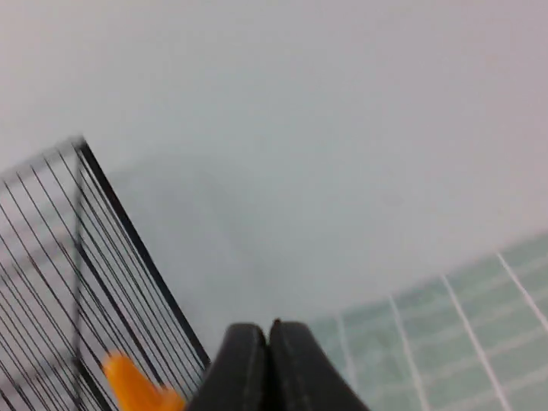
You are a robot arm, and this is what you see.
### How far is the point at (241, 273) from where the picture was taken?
62.1 cm

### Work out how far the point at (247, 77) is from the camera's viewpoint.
55.5 cm

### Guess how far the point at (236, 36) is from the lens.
54.4 cm

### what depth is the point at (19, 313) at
63.3 cm

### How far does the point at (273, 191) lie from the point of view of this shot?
59.1 cm

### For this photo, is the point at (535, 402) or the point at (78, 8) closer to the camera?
the point at (535, 402)

